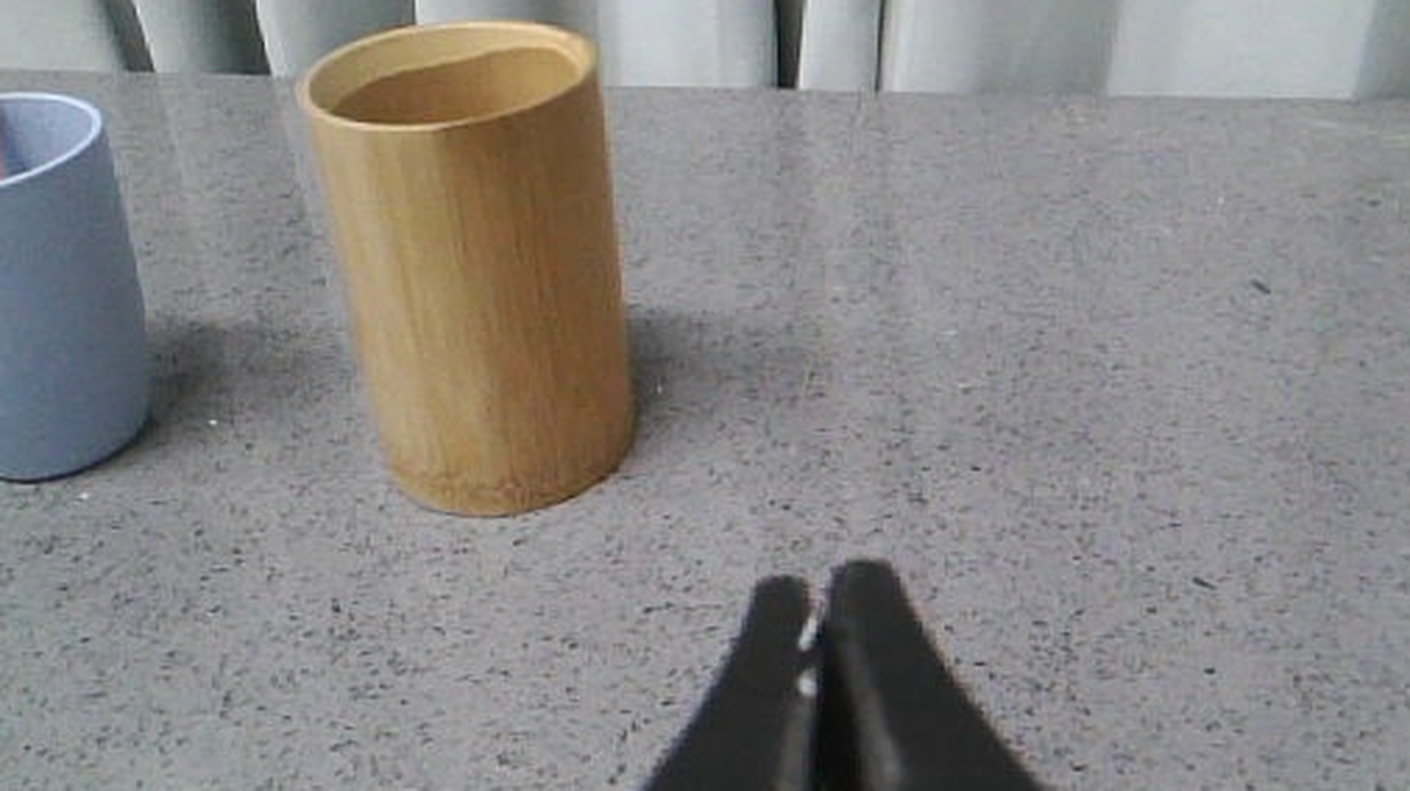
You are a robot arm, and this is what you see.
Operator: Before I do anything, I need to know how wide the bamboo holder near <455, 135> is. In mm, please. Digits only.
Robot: 76
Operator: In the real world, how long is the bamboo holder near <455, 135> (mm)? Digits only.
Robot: 147
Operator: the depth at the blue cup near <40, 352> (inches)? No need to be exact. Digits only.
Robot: 16
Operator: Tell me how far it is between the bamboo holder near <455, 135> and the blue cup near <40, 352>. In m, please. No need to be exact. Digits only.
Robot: 0.16
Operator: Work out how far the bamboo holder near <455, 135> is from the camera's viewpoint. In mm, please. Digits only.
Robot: 348
